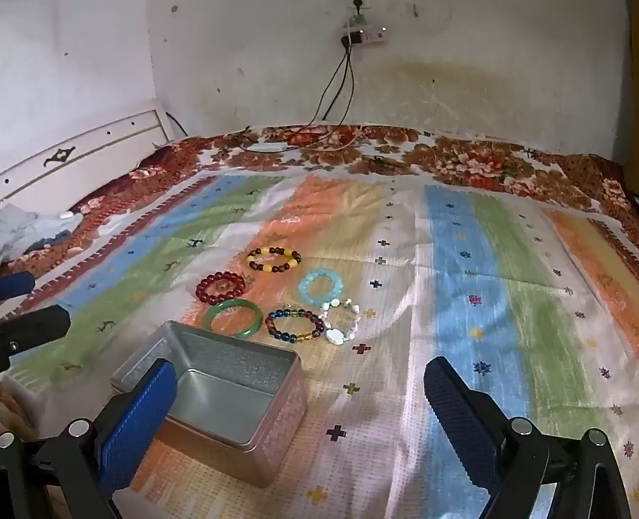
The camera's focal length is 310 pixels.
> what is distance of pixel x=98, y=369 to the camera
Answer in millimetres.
279 millimetres.
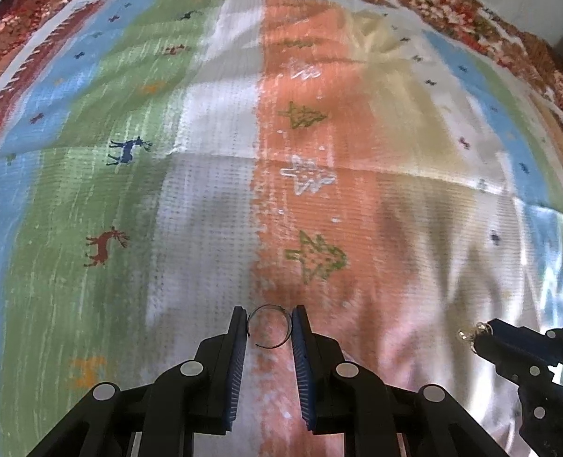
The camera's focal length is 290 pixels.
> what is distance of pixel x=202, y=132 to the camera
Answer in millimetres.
215 millimetres.
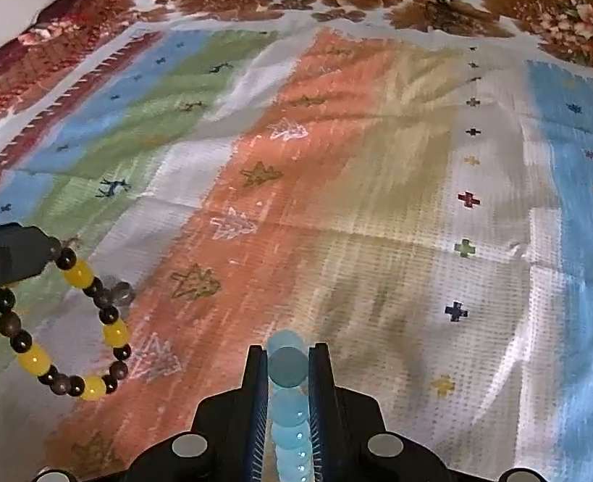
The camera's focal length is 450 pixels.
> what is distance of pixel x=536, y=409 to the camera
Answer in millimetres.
236 millimetres.
